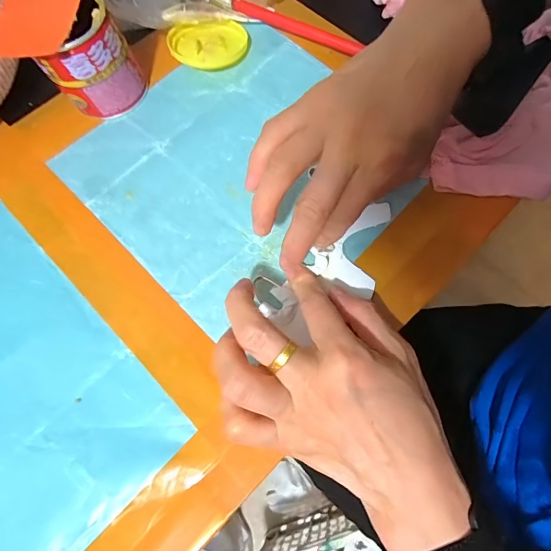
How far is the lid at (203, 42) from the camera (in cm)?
33.5
